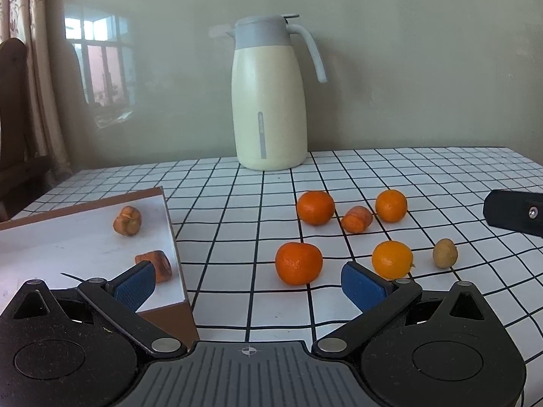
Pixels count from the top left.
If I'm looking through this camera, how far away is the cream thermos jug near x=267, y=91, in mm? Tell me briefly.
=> From the lens, the cream thermos jug near x=267, y=91 is about 436 millimeters away.
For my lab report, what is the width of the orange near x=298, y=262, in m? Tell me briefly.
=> The width of the orange near x=298, y=262 is 0.038 meters.
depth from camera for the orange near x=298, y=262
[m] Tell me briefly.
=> The orange near x=298, y=262 appears at a camera distance of 0.212 meters.
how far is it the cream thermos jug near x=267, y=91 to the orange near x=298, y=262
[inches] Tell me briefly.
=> Straight-line distance, the cream thermos jug near x=267, y=91 to the orange near x=298, y=262: 12.3 inches.
